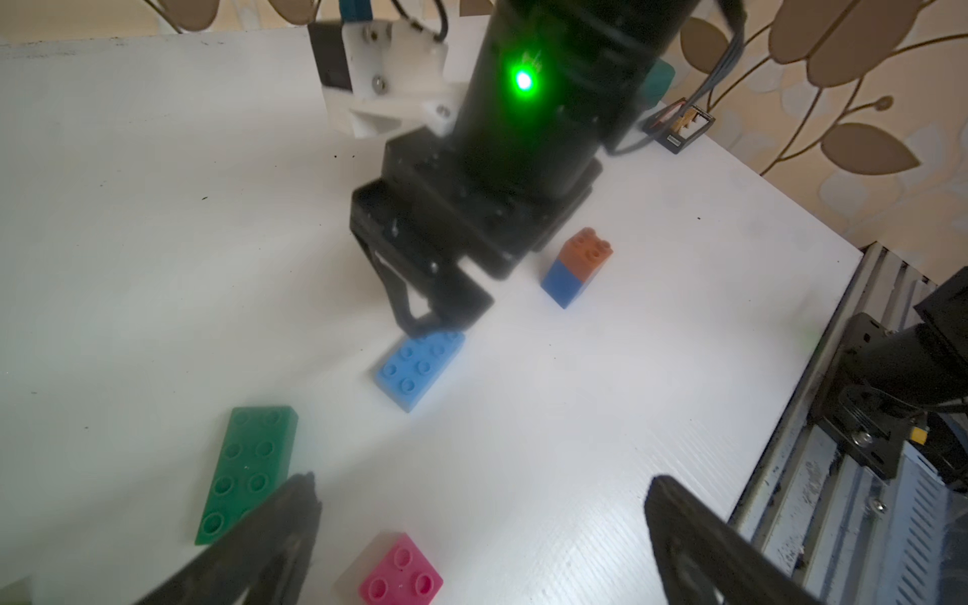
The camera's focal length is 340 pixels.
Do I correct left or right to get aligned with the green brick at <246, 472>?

The green brick at <246, 472>? left.

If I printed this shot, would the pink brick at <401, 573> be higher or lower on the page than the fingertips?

In the shot, the pink brick at <401, 573> appears lower than the fingertips.

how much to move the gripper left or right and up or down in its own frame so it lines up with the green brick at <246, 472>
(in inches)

It's 5.0 inches left and 2.7 inches down in the gripper's frame.

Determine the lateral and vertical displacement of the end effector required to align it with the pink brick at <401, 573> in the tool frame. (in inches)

The alignment correction needed for the pink brick at <401, 573> in the gripper's frame is 1.7 inches left and 4.4 inches down.

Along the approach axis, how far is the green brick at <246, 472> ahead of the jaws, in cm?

Roughly 6.0 centimetres.

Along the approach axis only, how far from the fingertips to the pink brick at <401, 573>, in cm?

The pink brick at <401, 573>: 3.5 centimetres.

